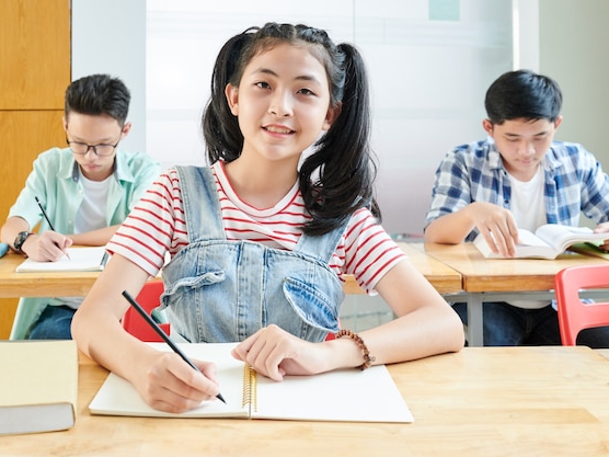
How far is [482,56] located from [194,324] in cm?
330

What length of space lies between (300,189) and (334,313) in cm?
26

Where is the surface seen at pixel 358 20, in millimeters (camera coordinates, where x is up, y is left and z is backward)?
(1102, -287, -4211)

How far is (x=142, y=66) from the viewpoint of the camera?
13.4 feet

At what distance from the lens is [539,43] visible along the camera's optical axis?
4205mm

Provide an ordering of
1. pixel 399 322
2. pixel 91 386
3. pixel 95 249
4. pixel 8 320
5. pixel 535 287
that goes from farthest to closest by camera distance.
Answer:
pixel 8 320 > pixel 95 249 > pixel 535 287 > pixel 399 322 > pixel 91 386

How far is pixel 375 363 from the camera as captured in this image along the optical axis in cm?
118

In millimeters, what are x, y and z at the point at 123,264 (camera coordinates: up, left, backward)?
(-63, 314, -1371)

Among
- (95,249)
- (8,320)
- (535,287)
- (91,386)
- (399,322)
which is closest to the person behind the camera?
(91,386)

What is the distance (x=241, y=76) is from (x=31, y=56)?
273 cm

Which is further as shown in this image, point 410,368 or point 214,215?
point 214,215

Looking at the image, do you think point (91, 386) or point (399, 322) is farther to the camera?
point (399, 322)

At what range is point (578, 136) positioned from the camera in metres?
4.27

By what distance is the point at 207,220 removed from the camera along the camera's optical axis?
143 centimetres

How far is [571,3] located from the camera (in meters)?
4.23

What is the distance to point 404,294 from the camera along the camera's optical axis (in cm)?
140

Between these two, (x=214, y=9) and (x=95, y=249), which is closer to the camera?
(x=95, y=249)

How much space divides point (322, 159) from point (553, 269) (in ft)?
3.12

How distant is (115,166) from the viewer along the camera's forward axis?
296 cm

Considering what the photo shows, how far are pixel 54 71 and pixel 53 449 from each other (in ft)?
11.1

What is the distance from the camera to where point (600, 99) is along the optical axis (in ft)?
14.0

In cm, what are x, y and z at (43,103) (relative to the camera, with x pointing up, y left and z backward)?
(62, 131, -395)

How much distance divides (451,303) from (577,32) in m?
2.32
